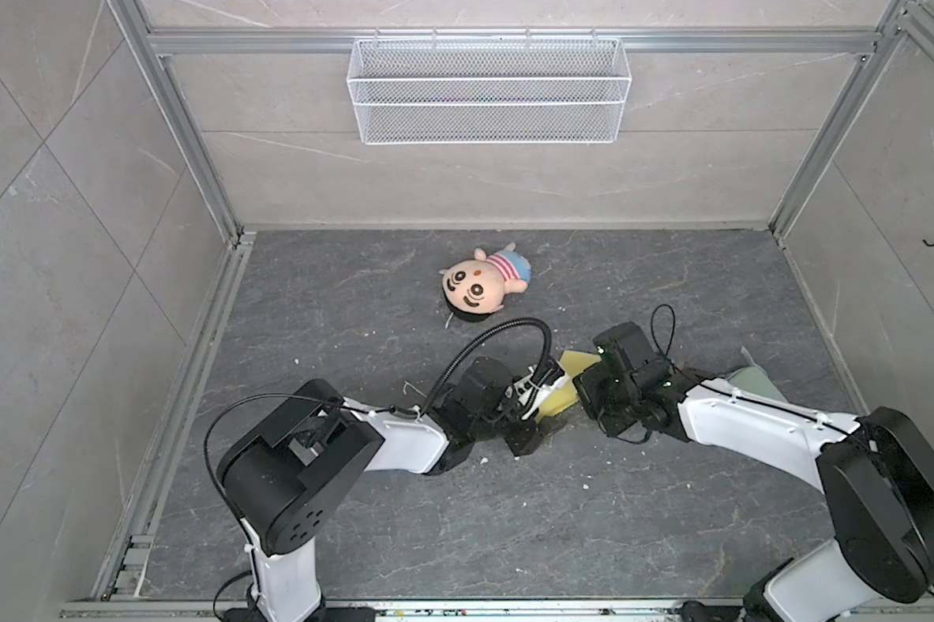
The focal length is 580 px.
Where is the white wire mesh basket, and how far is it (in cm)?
(392, 102), 95.8 cm
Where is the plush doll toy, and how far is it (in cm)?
(476, 288), 102.0 cm
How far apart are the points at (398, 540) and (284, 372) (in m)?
0.359
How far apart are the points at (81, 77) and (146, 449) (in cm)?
59.4
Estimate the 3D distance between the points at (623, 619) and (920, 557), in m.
0.431
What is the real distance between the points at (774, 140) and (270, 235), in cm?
103.6
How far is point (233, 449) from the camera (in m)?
0.505
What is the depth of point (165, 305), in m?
1.027
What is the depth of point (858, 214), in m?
1.038
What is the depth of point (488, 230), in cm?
123.5
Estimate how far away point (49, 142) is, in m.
0.747
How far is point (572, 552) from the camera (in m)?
0.821
